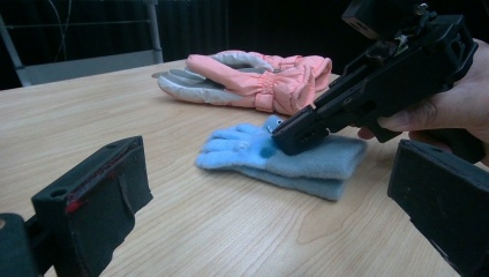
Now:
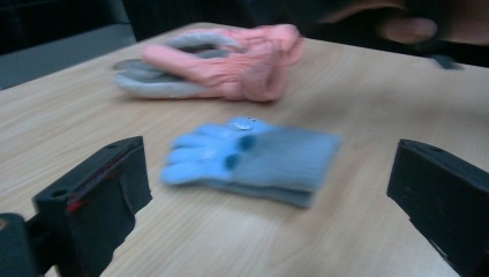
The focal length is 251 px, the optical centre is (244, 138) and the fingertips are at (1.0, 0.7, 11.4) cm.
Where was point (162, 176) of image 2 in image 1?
[196, 161]
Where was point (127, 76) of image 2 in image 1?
[169, 79]
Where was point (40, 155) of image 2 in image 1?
[84, 133]
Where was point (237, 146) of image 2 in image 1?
[270, 141]
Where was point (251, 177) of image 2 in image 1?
[284, 166]
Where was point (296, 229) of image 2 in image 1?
[324, 217]
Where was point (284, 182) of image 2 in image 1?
[315, 173]
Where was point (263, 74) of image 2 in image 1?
[295, 89]
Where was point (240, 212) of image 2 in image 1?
[269, 198]
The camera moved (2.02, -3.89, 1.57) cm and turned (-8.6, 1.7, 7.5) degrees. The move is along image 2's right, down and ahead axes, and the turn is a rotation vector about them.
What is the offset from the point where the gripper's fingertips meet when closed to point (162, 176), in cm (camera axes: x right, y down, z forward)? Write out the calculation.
Match in image 1: (196, 161)
Lens distortion: small
Corrected for the turn = (196, 161) rotated by (8.6, -1.7, -7.5) degrees = (189, 130)
Shift in y = 130 - 176 = -46 px
Pixels from centre = 130 - 138 = -8 px
Depth = (focal length * move down - pixels from centre * move ahead) / shift = (251 * (-3.89) - (-8) * 1.57) / (-46) = (-976.39 - (-12.56)) / (-46) = -963.83 / (-46) = 21.0 cm
Right of the camera = (x - centre x) * depth / focal length = (162 - 244) * 21.0 / 251 = -6.9 cm
Down from the camera = (y - centre y) * depth / focal length = (176 - 138) * 21.0 / 251 = 3.2 cm
Offset = (right, down, depth) - fingertips = (-6.9, 3.2, 21.0) - (1.0, 0.7, 11.4) = (-7.9, 2.5, 9.6) cm
Would the fingertips close on that exact spot? no
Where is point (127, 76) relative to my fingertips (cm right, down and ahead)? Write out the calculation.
Match in image 1: (169, 79)
Lens distortion: small
Corrected for the turn = (169, 79) rotated by (8.6, -1.7, -7.5) degrees = (147, 48)
Shift in y = 48 - 76 = -28 px
Pixels from centre = 48 - 138 = -90 px
Depth = (focal length * move down - pixels from centre * move ahead) / shift = (251 * (-3.89) - (-90) * 1.57) / (-28) = (-976.39 - (-141.3)) / (-28) = -835.09 / (-28) = 29.8 cm
Right of the camera = (x - centre x) * depth / focal length = (127 - 244) * 29.8 / 251 = -13.9 cm
Down from the camera = (y - centre y) * depth / focal length = (76 - 138) * 29.8 / 251 = -7.4 cm
Offset = (right, down, depth) - fingertips = (-13.9, -7.4, 29.8) - (1.0, 0.7, 11.4) = (-14.9, -8.1, 18.4) cm
Would the fingertips close on that exact spot? no
